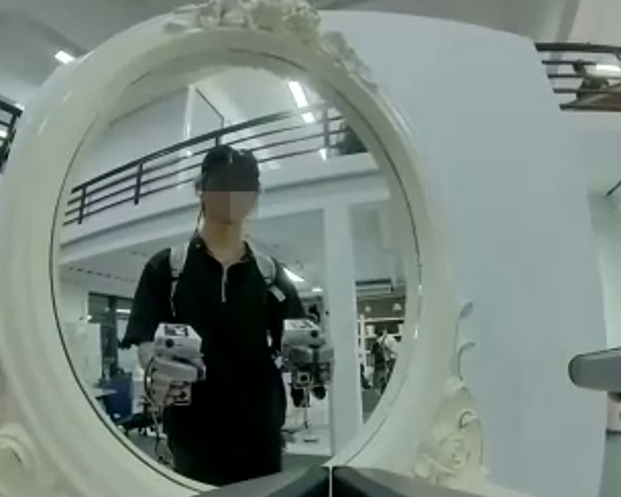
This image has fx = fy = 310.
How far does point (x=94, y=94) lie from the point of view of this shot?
28.6 cm.

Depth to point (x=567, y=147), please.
71.4 cm.

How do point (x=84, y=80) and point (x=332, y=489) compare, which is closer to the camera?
Point (x=332, y=489).

